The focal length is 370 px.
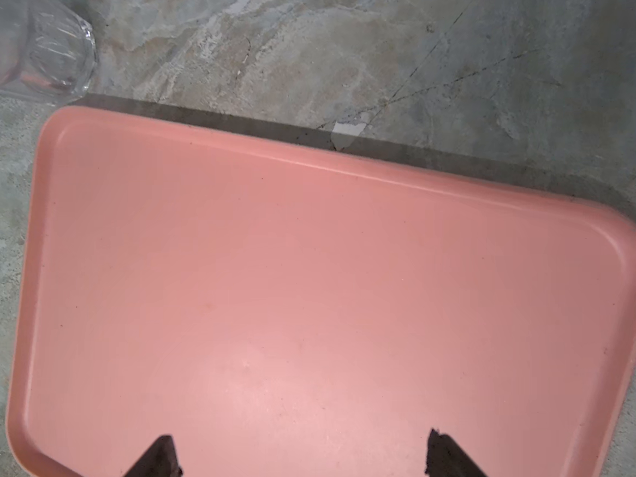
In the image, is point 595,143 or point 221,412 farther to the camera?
point 221,412

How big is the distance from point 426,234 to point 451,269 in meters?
0.02

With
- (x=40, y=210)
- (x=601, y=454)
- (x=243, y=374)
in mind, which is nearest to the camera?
(x=601, y=454)

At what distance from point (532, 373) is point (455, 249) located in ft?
0.23

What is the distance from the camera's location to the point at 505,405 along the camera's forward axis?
0.20 meters

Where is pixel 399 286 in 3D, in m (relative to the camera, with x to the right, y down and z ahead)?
(0.046, 0.026, 0.214)

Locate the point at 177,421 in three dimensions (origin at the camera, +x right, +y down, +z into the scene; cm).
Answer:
(-10.0, 12.0, 24.9)

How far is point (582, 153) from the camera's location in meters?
0.20

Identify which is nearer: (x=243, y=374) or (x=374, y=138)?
(x=374, y=138)

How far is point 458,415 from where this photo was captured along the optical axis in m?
0.21

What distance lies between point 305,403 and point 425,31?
21.4 cm

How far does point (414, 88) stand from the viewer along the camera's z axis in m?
0.21

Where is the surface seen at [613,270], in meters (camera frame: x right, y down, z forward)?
(0.142, 0.015, 0.189)

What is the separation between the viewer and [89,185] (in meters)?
0.26

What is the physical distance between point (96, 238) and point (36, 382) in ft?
0.41

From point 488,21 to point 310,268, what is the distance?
157 mm

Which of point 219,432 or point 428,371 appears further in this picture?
point 219,432

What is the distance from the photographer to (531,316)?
19.9 centimetres

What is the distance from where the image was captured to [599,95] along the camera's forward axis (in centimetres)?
19.3

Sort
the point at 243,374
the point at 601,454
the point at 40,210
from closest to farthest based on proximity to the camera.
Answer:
the point at 601,454 → the point at 243,374 → the point at 40,210

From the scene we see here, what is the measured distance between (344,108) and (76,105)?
7.61 inches

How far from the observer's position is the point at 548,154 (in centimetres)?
19.8

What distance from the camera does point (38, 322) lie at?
0.902ft
